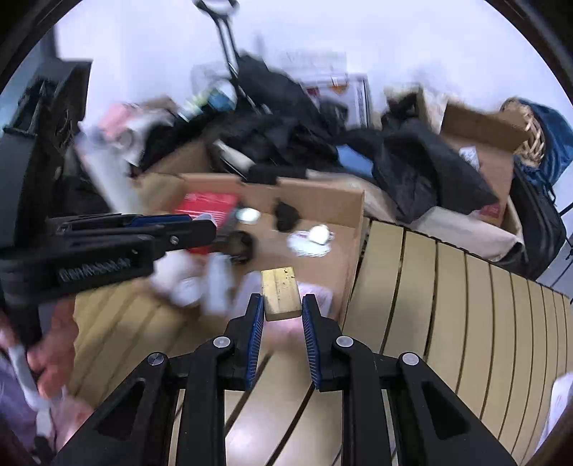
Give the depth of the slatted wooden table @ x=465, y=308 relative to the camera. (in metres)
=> Around 0.210 m.
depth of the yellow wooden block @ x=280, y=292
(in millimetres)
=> Around 122 mm.
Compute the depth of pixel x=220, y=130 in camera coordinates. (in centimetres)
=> Around 49.0 cm.
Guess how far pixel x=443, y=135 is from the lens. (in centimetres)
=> Around 32.1 cm.
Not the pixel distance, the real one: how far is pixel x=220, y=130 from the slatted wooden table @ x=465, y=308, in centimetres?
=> Around 61.6 cm.
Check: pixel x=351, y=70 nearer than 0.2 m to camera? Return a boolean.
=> False
